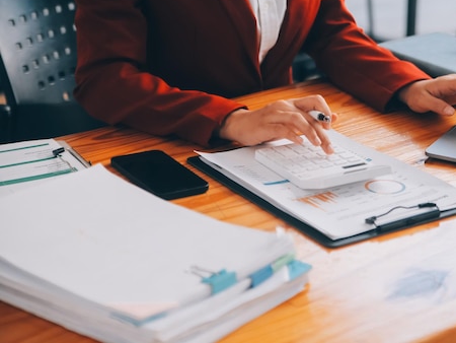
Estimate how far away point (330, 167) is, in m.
1.13
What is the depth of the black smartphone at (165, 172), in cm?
114.4
